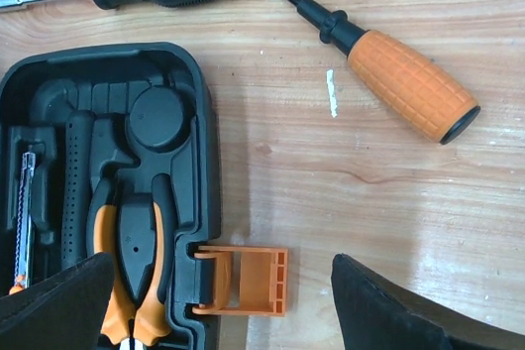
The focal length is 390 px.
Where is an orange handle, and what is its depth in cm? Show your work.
Pixel: (120, 310)
Endpoints: (107, 205), (119, 341)
Span in the image = √((119 − 107)² + (341 − 205)²) = 137 px
True span ≈ 7.6 cm
Depth = focal length × true span / span in the image = 390 × 7.6 / 137 = 21.6 cm
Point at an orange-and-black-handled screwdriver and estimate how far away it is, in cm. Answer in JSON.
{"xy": [420, 91], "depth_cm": 17.0}
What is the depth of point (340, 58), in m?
0.21
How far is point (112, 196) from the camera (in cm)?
22.0
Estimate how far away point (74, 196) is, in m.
0.23
